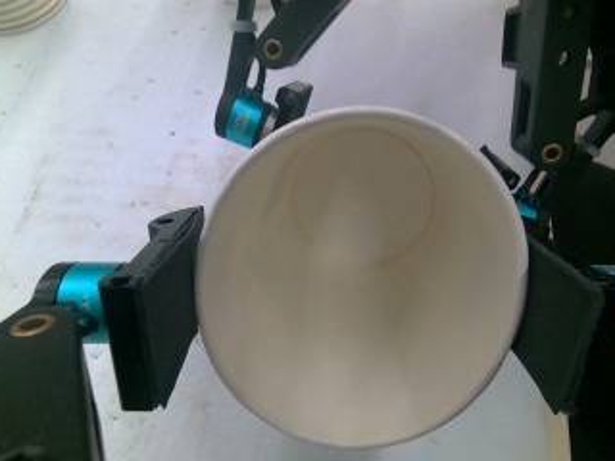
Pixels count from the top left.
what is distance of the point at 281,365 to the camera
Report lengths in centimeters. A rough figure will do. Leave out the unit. 10
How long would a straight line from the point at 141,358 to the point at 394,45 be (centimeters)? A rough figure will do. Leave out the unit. 25
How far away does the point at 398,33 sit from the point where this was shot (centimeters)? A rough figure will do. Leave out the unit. 27
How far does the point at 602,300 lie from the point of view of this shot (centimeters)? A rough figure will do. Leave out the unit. 7
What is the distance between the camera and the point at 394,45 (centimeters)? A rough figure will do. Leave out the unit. 26
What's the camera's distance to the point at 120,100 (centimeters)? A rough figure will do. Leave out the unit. 25
